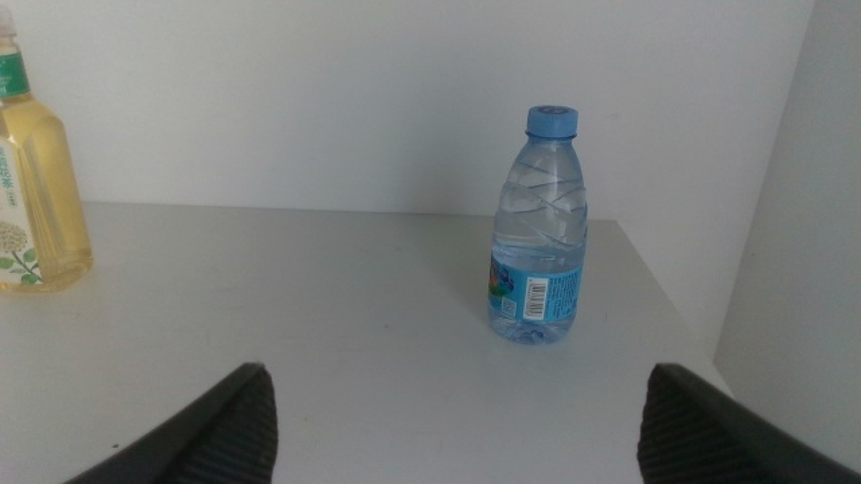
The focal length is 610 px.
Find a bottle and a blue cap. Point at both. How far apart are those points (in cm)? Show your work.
Bottle: pixel (540, 222), depth ~ 40.5 cm
Blue cap: pixel (552, 121), depth ~ 38.2 cm
Gap in the image plane ~ 6.3 cm
Depth gap = 40.5 - 38.2 = 2.3 cm
Total distance = sqrt(gap in the image plane**2 + depth gap**2) = sqrt(6.3**2 + 2.3**2) = 6.7 cm
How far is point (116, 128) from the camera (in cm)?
61.4
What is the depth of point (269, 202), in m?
0.654
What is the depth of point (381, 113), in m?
0.609
